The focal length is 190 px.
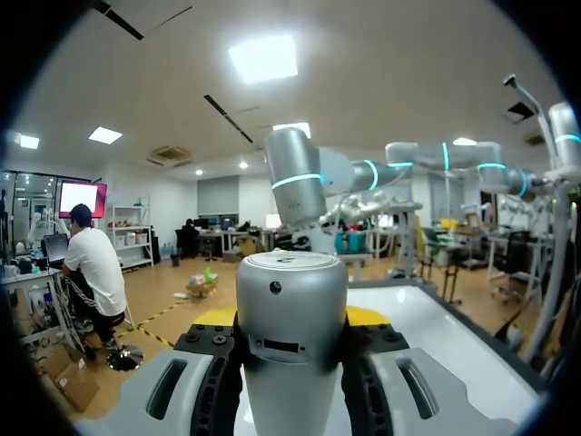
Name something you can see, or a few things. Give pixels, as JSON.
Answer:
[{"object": "probe", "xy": [292, 291]}]

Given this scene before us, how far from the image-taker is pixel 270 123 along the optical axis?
2826 millimetres

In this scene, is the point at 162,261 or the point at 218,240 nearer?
the point at 162,261

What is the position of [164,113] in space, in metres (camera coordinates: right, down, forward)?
(-1.862, -1.597, 1.929)

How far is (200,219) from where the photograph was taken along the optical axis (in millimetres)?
5326

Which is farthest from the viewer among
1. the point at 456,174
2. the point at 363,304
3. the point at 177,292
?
the point at 456,174

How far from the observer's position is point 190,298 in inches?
88.22

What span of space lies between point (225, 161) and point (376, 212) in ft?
12.996

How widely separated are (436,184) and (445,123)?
2071 mm

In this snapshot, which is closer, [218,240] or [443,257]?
[443,257]

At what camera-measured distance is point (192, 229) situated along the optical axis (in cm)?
502.4

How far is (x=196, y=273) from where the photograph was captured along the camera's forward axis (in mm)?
3419

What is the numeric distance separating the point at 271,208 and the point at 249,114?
293.4 cm

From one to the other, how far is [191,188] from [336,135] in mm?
4660

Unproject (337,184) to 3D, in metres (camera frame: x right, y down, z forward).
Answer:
(0.090, -0.086, 0.401)

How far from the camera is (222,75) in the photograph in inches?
60.42

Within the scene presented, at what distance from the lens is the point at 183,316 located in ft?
5.656

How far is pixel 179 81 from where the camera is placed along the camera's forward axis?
141.4 cm
